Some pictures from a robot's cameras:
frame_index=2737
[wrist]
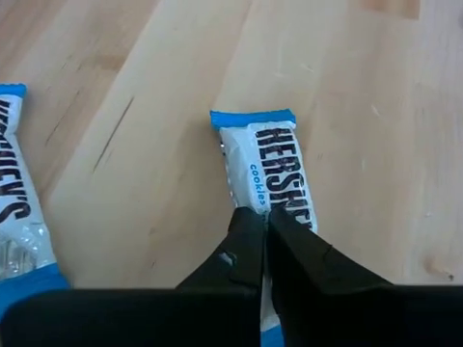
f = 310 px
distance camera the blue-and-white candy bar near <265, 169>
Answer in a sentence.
The blue-and-white candy bar near <265, 169> sits about 0.112 m away.
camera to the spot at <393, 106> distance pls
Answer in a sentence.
I'd estimate 0.140 m.
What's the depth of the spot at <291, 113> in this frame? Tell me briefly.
0.130 m or so.
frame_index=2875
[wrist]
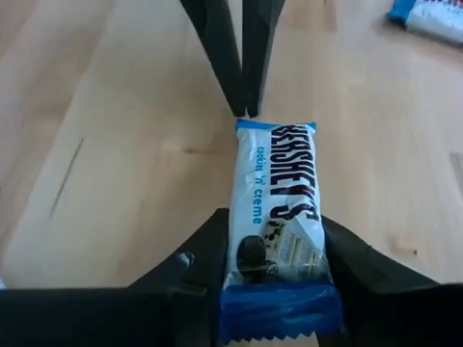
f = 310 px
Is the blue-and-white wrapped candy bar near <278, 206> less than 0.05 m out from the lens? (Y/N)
N
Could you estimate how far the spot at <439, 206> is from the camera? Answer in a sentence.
It's roughly 0.128 m from the lens.
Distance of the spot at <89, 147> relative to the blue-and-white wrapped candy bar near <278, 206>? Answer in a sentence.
The distance is about 0.090 m.
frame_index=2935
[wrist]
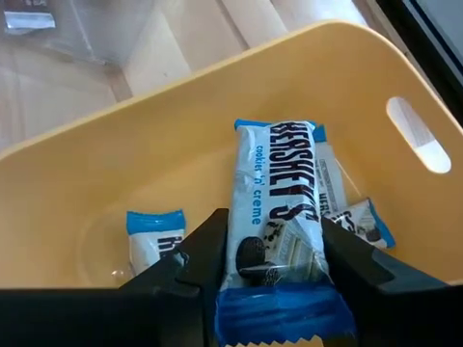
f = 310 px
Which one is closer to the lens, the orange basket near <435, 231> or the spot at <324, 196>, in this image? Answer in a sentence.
The orange basket near <435, 231> is closer.
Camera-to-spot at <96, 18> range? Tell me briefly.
About 0.226 m from the camera.
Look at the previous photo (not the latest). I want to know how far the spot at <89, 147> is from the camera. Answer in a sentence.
It's roughly 0.136 m from the lens.
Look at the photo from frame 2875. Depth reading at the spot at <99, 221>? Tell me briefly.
Around 0.120 m.
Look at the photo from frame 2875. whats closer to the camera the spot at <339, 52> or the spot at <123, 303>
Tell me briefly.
Should be the spot at <123, 303>.
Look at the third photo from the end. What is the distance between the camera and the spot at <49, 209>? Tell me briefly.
0.118 m from the camera.
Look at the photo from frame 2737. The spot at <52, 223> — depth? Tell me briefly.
Estimated at 0.116 m.
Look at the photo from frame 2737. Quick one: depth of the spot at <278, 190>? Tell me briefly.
Depth: 0.110 m.
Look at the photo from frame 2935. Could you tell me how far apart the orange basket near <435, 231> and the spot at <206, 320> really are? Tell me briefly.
Estimated: 0.150 m.
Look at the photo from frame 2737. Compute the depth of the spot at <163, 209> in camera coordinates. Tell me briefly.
Roughly 0.119 m from the viewpoint.
